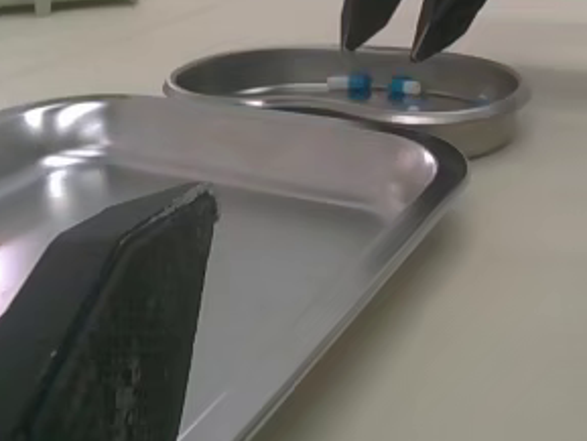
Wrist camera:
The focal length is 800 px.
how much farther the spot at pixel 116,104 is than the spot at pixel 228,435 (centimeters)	19.4
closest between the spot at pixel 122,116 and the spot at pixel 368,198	spot at pixel 368,198
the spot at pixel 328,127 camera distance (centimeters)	31.8
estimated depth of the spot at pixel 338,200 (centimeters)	30.7
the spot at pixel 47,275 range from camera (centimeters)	7.7
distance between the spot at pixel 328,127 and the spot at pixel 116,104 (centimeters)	10.4
